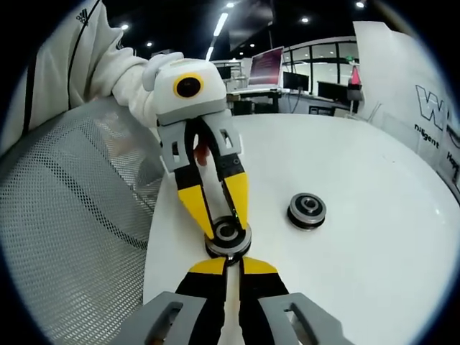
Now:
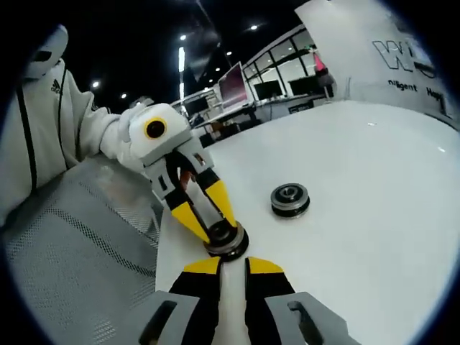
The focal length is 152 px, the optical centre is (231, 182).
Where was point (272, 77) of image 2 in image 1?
[304, 71]
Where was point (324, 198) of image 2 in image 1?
[336, 219]
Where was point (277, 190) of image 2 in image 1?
[299, 197]
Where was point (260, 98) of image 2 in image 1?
[284, 86]
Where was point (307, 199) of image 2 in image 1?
[324, 217]
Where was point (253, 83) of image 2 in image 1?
[283, 69]
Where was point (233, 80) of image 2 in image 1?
[268, 61]
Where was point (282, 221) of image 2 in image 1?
[294, 230]
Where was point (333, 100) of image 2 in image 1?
[356, 116]
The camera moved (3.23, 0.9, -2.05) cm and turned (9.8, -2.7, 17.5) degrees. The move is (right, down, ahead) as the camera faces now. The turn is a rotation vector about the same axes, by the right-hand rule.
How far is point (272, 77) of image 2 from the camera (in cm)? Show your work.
Match in image 1: (304, 71)
Lens distortion: too large to triangulate
Depth ≈ 321.1 cm
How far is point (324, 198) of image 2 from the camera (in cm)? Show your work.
Match in image 1: (336, 219)
Lens distortion: too large to triangulate
Depth ≈ 15.2 cm
